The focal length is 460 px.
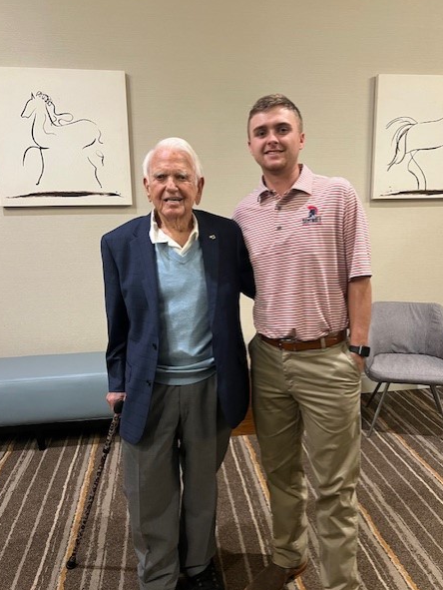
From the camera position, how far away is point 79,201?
116 inches

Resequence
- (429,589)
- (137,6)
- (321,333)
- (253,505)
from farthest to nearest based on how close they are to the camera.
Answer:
(137,6) > (253,505) > (429,589) > (321,333)

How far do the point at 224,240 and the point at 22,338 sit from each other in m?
2.15

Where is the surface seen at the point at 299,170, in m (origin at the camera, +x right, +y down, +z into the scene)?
(0.26, -0.41, 1.51)

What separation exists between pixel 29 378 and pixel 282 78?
2.44 metres

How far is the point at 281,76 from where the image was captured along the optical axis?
2.97 meters

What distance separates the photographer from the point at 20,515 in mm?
2184

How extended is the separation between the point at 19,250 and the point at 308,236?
223cm

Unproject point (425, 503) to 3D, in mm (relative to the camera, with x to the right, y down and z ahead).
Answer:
(977, 999, 2189)

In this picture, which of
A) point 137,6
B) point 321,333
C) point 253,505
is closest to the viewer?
point 321,333

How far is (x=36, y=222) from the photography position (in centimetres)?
296

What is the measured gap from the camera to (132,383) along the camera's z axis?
58.1 inches

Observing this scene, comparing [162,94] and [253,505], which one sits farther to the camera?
[162,94]

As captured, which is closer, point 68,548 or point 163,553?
point 163,553

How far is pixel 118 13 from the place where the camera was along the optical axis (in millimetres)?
2763

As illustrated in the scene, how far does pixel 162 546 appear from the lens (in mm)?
1576

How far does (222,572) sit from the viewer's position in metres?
1.83

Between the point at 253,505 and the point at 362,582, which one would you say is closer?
the point at 362,582

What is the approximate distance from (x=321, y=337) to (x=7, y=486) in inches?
76.1

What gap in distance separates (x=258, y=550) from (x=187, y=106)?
2.51 m

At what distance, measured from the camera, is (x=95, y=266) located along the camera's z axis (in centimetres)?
307

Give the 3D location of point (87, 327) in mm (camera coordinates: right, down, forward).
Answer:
(-915, 224, 3144)

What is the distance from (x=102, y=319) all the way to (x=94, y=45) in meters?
1.72
